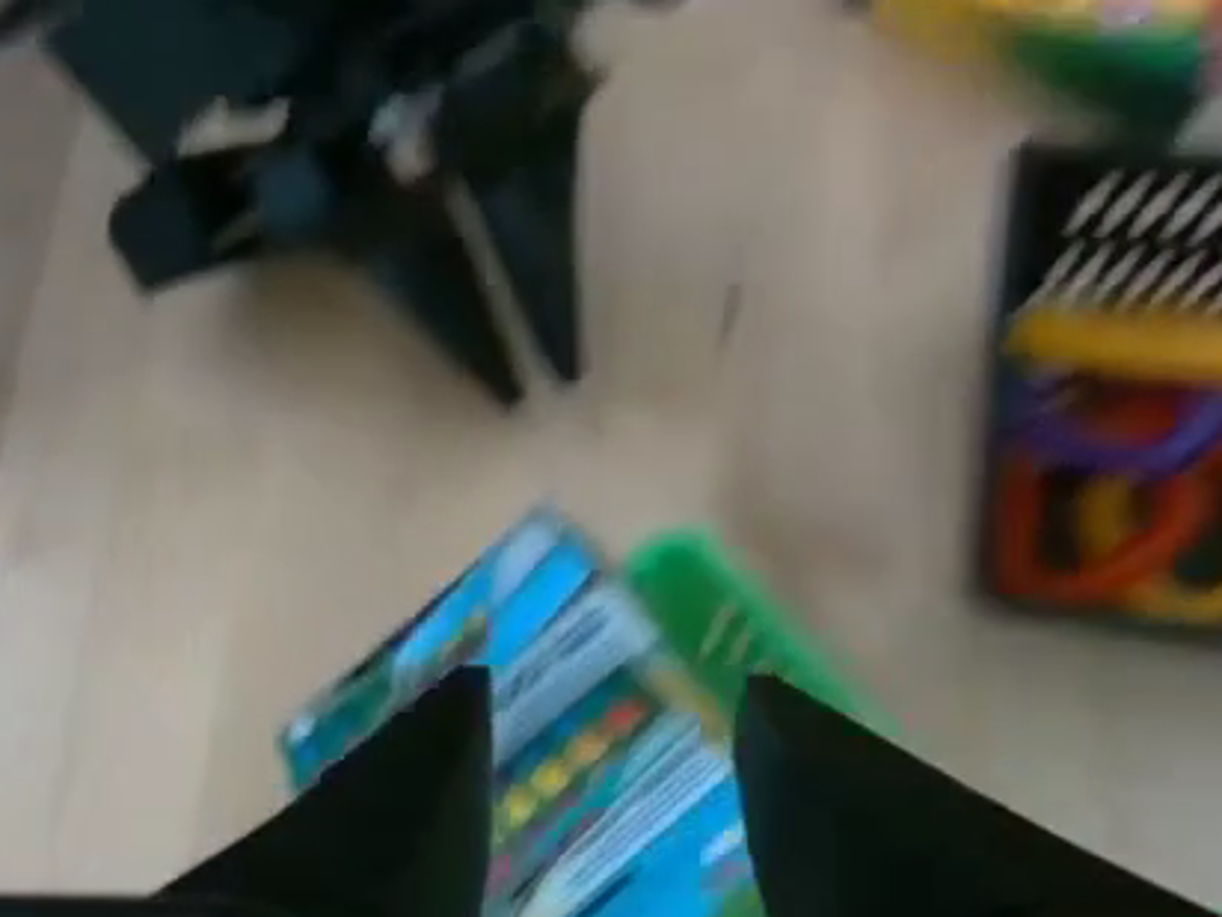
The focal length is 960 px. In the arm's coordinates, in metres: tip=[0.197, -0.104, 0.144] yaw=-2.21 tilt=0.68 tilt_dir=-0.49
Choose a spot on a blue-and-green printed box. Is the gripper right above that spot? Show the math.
Blue-and-green printed box: pixel (553, 755)
Spot straight below the gripper: (619, 765)
Gap right in the picture ~ -0.011 m
Gap up in the picture ~ 0.002 m
Picture right, in the arm's axes = (cos(yaw), sin(yaw)) = (cos(-2.21), sin(-2.21)) = (-0.597, -0.803)
Picture up, in the arm's axes = (-sin(yaw), cos(yaw)) = (0.803, -0.597)
Move = gap right * picture right + gap up * picture up = -0.011 * (-0.597, -0.803) + 0.002 * (0.803, -0.597) = (0.008, 0.008) m
Target = tip + move = (0.197, -0.104) + (0.008, 0.008) = (0.205, -0.096) m
Length of the move = sqrt(0.008**2 + 0.008**2) = 0.011 m
Lined up (within 0.02 m)? 0.011 < 0.02, so yes
